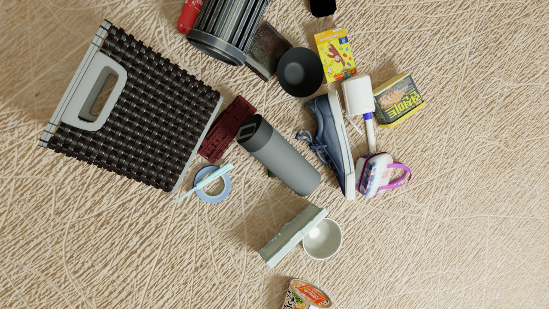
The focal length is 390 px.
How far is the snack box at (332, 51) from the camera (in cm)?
102.5
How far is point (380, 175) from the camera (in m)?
1.068
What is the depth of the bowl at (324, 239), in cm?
106.1
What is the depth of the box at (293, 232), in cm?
99.7
